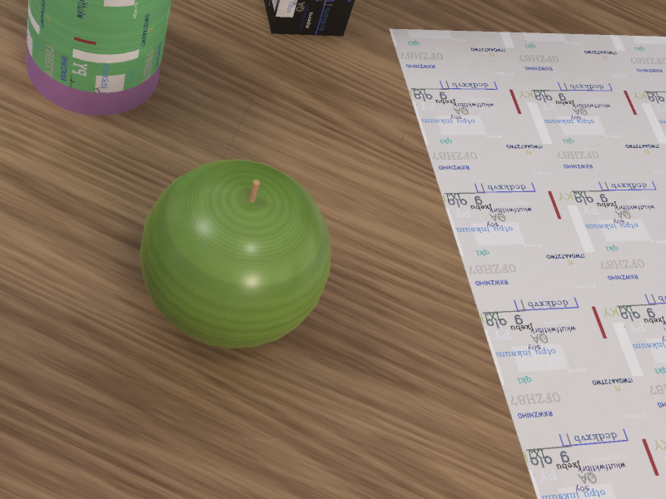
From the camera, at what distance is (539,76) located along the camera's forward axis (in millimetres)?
618

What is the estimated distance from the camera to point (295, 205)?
1.458ft

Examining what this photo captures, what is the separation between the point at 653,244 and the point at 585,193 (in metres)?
0.04

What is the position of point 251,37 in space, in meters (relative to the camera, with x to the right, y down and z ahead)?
(-0.040, -0.104, 0.586)

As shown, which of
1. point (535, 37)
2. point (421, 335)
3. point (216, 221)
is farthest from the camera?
point (535, 37)

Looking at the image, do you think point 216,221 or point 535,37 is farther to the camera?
point 535,37

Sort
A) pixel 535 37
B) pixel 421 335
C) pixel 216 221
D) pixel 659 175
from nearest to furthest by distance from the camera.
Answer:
pixel 216 221, pixel 421 335, pixel 659 175, pixel 535 37

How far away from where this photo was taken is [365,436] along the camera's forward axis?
46.8 centimetres

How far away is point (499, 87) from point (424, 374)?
181 mm

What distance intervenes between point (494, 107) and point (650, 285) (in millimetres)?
119

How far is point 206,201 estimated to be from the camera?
0.43m

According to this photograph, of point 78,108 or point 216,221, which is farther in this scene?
point 78,108

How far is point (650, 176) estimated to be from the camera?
1.943 feet

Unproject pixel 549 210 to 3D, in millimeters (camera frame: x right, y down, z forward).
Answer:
(102, -18, 563)

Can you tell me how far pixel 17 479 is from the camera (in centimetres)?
42.5

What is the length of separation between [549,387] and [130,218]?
0.19m

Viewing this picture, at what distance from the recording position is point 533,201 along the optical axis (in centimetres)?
56.4

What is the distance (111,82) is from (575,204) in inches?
8.78

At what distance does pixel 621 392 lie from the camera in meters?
0.51

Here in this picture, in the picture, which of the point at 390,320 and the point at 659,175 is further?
the point at 659,175

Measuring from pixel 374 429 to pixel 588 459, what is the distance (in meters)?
0.09

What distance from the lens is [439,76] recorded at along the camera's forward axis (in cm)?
60.0

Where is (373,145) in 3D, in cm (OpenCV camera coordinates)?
(1.9, -4.9, 56.2)
